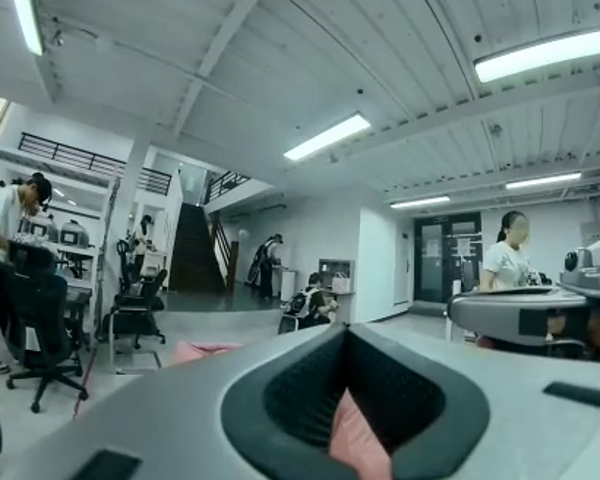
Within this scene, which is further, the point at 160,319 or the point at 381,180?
the point at 381,180

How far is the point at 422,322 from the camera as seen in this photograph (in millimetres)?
4161

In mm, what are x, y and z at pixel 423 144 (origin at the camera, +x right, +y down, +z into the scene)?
(1643, -1301, 2496)

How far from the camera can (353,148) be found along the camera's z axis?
109.04 inches

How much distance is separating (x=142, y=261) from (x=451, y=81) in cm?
543.6

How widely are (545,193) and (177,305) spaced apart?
24.297 ft

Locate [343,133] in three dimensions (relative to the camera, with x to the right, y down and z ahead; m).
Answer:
(0.393, -1.031, 1.957)

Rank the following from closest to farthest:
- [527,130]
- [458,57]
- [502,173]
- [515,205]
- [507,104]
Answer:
[458,57]
[507,104]
[527,130]
[502,173]
[515,205]

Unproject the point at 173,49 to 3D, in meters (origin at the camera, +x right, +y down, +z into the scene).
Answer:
(-1.210, -1.616, 1.463)

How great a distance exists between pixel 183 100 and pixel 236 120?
68.2cm

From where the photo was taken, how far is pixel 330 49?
139.2 cm

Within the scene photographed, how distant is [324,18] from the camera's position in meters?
1.128

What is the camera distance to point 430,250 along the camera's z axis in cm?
500.9

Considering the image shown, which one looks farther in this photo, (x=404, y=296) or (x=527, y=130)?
(x=404, y=296)

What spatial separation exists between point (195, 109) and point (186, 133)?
2.312 feet

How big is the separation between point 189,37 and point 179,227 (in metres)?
4.518

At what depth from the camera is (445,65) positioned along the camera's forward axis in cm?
125.5

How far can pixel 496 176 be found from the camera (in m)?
2.723

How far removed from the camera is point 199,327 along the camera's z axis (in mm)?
3293

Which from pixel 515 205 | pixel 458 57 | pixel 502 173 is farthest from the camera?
pixel 515 205

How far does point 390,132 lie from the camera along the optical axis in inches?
91.45

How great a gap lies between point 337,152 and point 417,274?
404.7 centimetres
